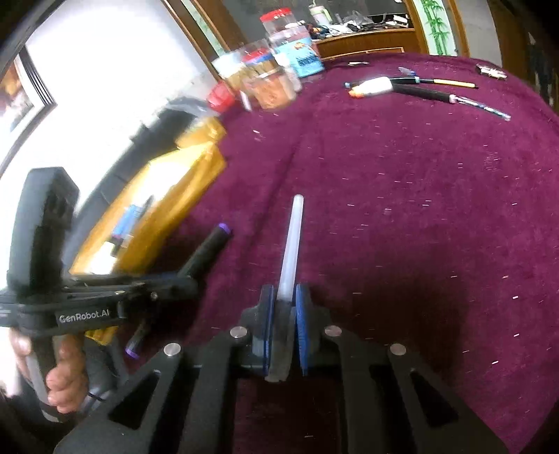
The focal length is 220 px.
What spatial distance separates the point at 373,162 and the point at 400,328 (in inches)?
5.82

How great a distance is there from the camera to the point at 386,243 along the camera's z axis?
0.424ft

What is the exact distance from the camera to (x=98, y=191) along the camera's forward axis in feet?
2.941

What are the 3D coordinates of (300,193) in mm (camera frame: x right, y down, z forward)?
(19, -39, 195)

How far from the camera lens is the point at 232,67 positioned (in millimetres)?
418

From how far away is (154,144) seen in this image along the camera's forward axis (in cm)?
112.5

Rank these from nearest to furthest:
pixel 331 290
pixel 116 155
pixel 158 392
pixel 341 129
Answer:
pixel 158 392 < pixel 331 290 < pixel 341 129 < pixel 116 155

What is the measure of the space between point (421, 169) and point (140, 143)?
4.885ft

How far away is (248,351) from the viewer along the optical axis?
7.3 centimetres

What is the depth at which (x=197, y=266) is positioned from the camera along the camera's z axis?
0.589 feet

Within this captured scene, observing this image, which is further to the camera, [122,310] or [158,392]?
[122,310]

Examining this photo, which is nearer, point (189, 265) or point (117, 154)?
point (189, 265)

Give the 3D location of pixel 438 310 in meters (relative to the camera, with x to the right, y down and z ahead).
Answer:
(0.087, 0.041, 0.089)

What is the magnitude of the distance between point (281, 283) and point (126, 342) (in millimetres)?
184

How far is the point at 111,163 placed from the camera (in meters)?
1.038

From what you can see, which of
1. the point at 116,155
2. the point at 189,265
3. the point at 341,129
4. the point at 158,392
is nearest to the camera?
the point at 158,392

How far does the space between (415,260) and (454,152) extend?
0.129m

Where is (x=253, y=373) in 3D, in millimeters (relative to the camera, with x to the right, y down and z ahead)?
(-10, 51, 67)

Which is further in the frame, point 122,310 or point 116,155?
point 116,155

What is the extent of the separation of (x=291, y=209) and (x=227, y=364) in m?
0.145

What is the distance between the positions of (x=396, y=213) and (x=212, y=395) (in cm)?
15.1

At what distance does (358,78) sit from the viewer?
35.1 centimetres

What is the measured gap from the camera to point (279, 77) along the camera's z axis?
340 mm
